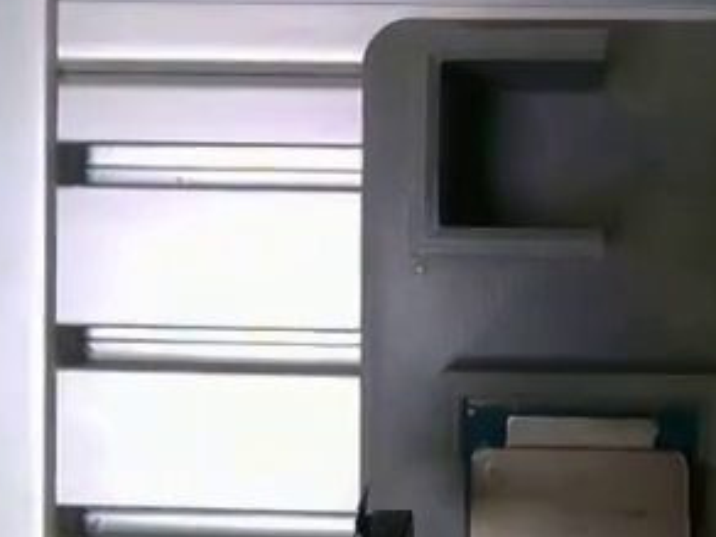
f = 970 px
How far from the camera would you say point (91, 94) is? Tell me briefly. Roughly 22 cm.
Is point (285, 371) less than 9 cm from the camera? No.
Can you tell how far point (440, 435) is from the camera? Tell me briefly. About 20 cm from the camera.
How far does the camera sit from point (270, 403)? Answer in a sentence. That's 21 cm.
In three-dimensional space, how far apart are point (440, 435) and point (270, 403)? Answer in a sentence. The distance is about 4 cm.
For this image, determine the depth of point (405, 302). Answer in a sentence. It's about 20 cm away.
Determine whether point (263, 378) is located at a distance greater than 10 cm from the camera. Yes.
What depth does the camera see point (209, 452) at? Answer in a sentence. It's 22 cm away.
